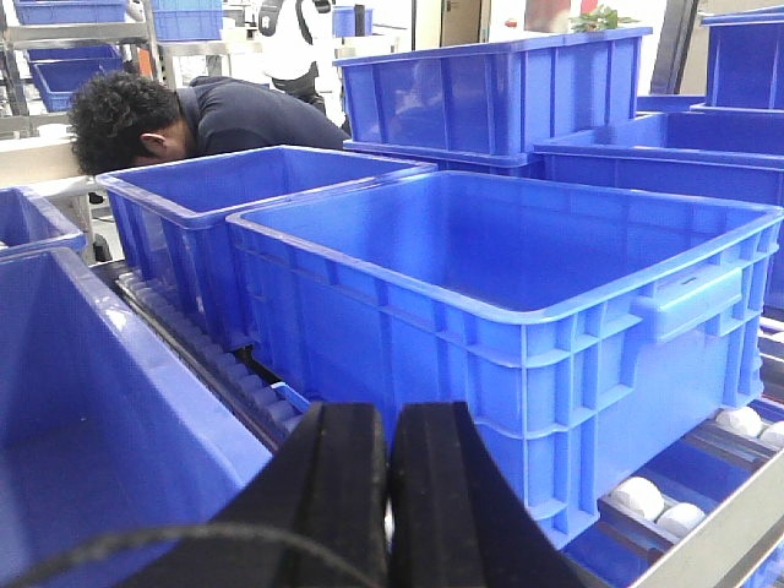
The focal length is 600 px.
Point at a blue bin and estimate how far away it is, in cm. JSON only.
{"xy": [515, 319], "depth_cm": 32.4}
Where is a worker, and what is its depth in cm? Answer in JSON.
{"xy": [185, 116], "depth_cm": 149.6}
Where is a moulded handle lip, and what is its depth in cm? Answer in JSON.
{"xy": [686, 300], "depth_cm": 38.7}
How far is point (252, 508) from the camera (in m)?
0.079
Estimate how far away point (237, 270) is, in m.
0.654
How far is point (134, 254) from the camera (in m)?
0.940
